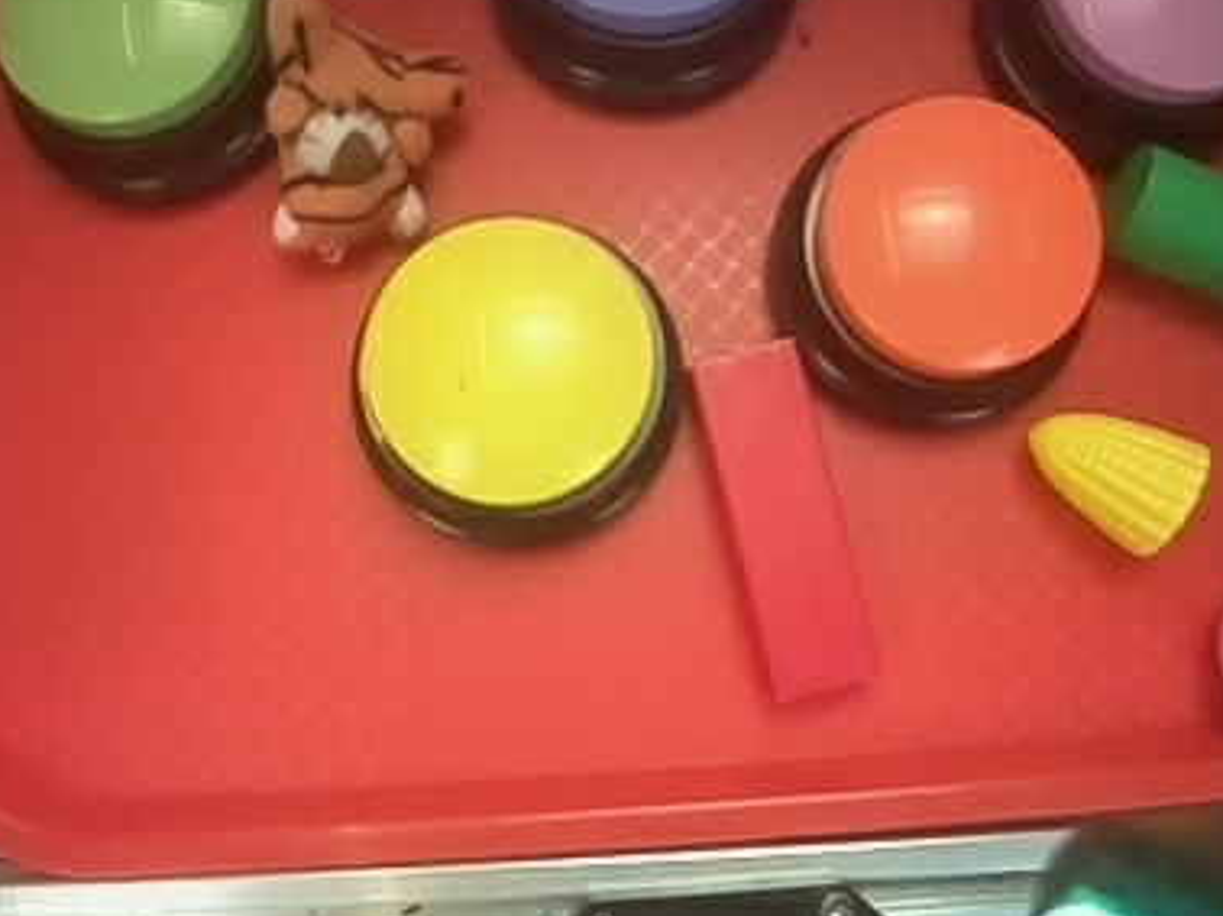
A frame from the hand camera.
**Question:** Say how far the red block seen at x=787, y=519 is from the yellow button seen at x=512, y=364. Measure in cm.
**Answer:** 8.1 cm

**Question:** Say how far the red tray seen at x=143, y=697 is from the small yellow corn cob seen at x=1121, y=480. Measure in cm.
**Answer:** 26.6 cm

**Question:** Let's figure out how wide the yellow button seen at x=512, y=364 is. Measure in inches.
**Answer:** 3.2 in

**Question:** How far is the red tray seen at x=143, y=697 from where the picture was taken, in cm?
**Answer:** 29.0 cm

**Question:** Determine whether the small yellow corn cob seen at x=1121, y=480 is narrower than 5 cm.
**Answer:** Yes

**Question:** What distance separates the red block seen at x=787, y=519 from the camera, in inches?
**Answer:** 11.0 in

